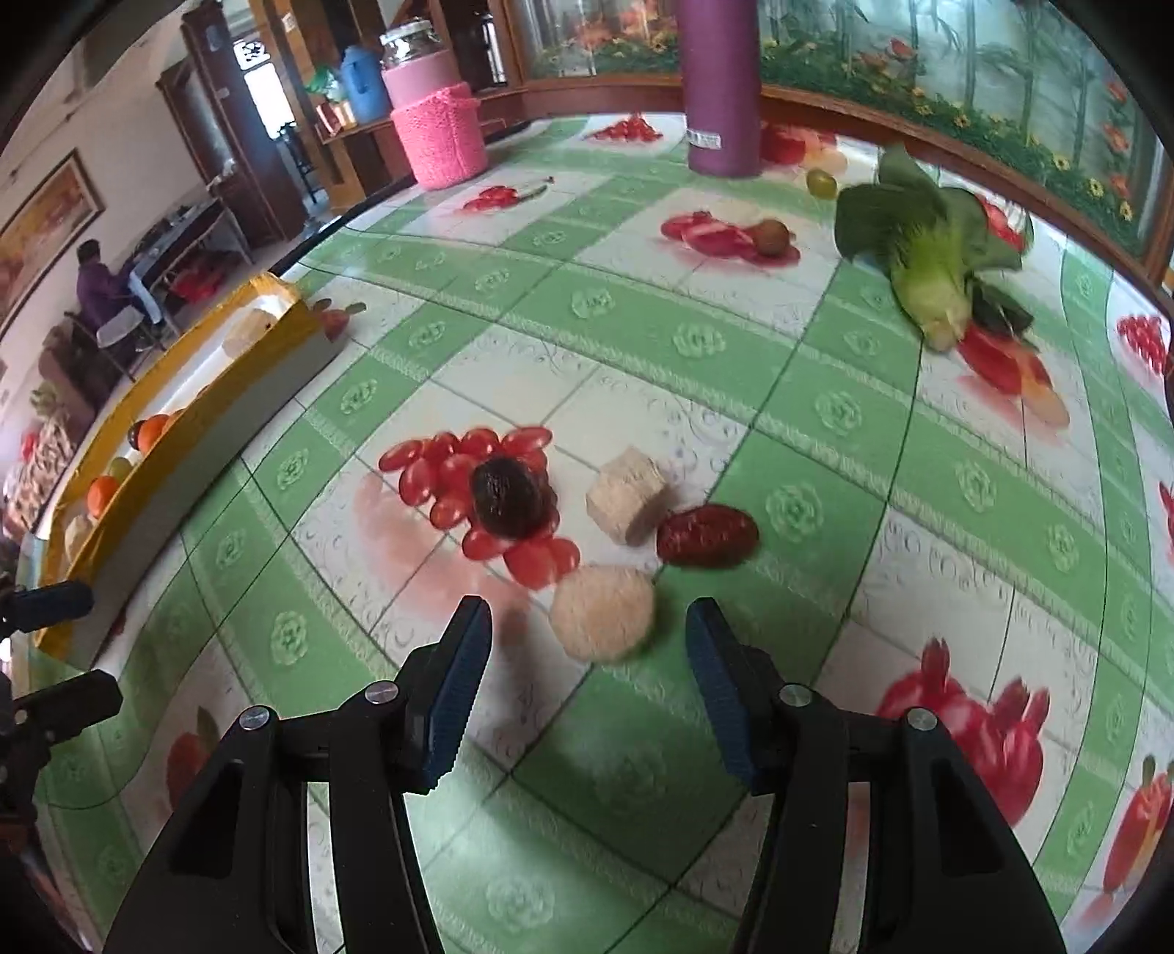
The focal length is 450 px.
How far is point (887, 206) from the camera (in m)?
0.157
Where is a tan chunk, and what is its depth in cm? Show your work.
Pixel: (629, 492)
Endpoints: (605, 532), (652, 461)
Size in pixels = sqrt((652 - 605)^2 + (532 - 461)^2) = 85 px
Physical size: about 2.5 cm
Depth = focal length * physical size / size in pixels = 450 * 2.5 / 85 = 13.2 cm
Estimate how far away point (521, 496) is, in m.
0.137
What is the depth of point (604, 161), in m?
0.335
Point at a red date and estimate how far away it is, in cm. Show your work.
Pixel: (711, 534)
Endpoints: (708, 504), (708, 567)
Size in pixels = 567 - 504 = 63 px
Physical size: about 1.8 cm
Depth = focal length * physical size / size in pixels = 450 * 1.8 / 63 = 12.9 cm
